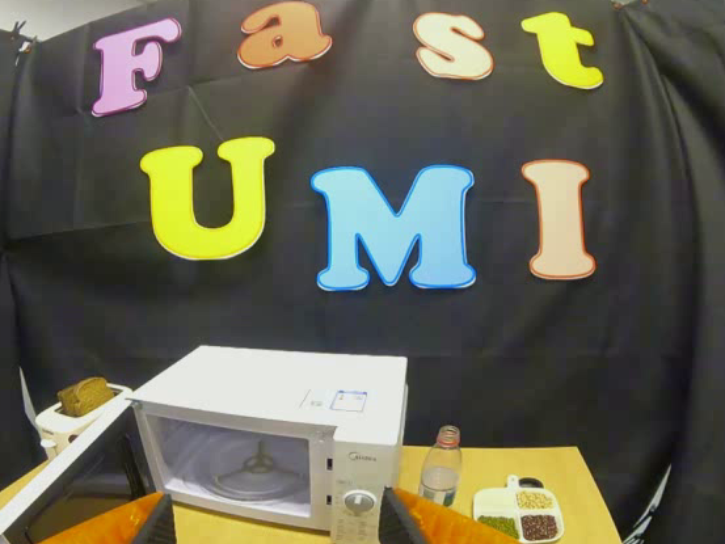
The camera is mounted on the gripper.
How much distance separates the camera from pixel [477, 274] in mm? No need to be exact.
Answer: 902
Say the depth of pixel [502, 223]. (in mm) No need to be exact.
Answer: 895
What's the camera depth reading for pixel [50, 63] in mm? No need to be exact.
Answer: 873
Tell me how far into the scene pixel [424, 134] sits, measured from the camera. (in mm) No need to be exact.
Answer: 891
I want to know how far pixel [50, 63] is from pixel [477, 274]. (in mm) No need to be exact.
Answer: 1378
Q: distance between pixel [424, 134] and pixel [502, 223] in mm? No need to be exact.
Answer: 276
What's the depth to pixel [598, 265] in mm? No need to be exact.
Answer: 870
